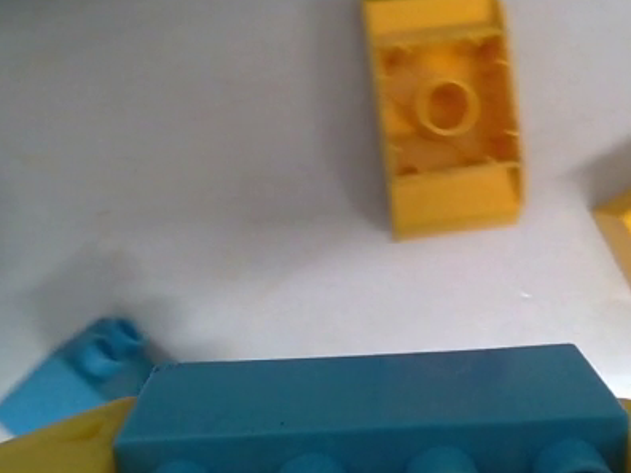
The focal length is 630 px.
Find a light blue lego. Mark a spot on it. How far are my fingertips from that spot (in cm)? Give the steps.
Where the fingertips would meet: pixel (377, 437), depth ≈ 9.4 cm
Light blue lego: pixel (456, 469), depth ≈ 7.8 cm
Ahead = object depth − fingertip depth = 7.8 − 9.4 = -1.6 cm
Right of the fingertips ≈ 1.0 cm
Down from the fingertips ≈ -0.2 cm
Total distance = √(ahead² + right² + down²) = √((-1.6)² + 1.0² + (-0.2)²) = 1.9 cm
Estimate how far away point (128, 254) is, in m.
0.16
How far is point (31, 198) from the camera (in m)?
0.16
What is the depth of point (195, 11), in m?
0.16
